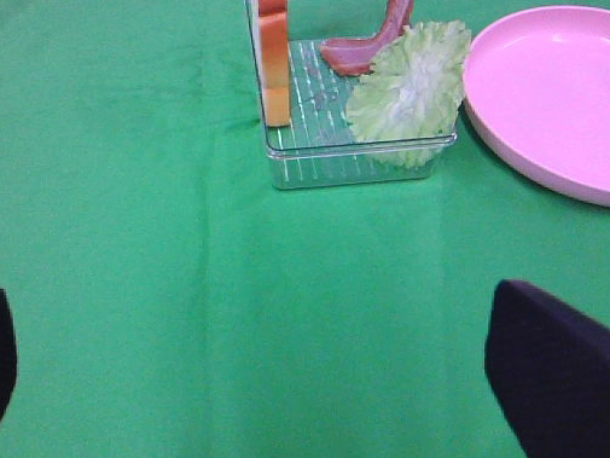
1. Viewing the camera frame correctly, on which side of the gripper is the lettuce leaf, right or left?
right
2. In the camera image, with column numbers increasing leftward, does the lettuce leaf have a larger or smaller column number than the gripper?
smaller
